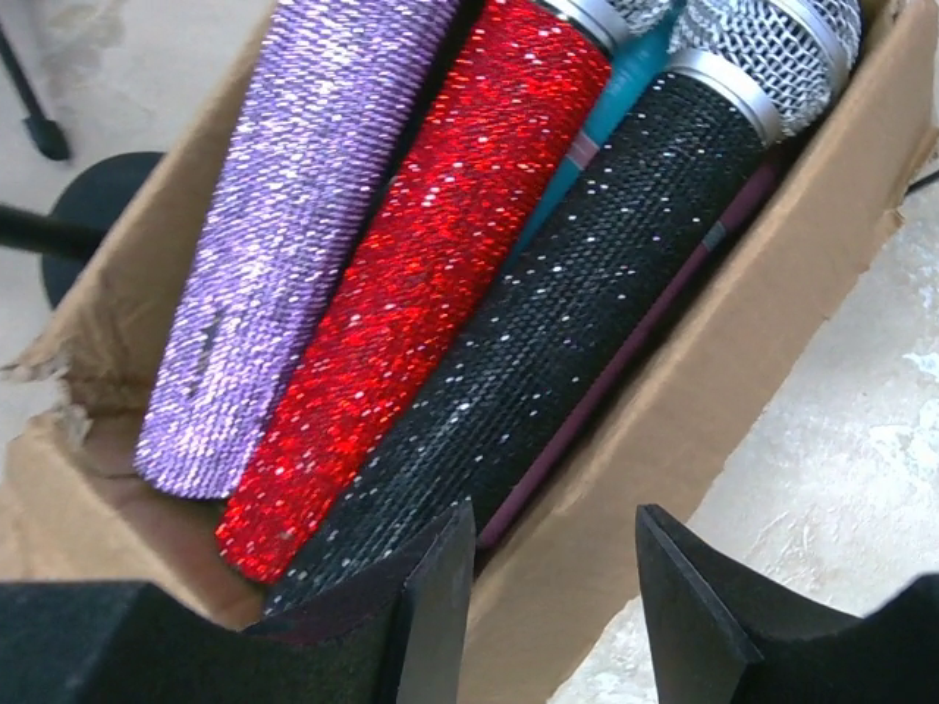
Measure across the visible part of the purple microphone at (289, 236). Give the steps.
Real size ~ 4.0 cm
Edges: (212, 203), (346, 260)
Apparent size = sqrt((346 - 212)**2 + (260 - 203)**2) = 146 px
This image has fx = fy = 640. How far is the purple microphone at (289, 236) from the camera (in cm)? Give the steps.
Depth = focal length * real size / apparent size = 640 * 4.0 / 146 = 17.5 cm
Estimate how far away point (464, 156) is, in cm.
16.7
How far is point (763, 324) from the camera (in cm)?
18.1
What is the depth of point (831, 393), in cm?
27.9
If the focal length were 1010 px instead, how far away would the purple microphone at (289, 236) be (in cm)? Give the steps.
Depth = focal length * real size / apparent size = 1010 * 4.0 / 146 = 27.7 cm
